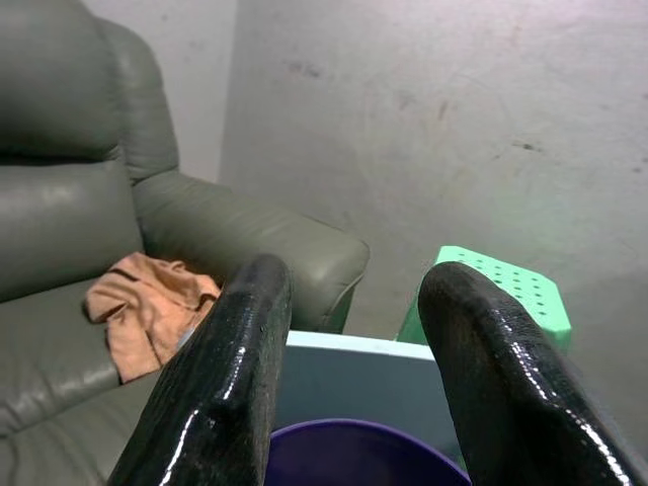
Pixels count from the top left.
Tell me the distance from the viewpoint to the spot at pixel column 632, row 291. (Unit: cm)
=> 88.7 cm
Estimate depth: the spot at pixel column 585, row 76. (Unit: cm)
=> 86.9 cm
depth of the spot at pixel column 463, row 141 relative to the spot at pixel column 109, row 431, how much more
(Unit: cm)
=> 49.6 cm
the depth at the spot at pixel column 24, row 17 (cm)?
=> 81.2 cm
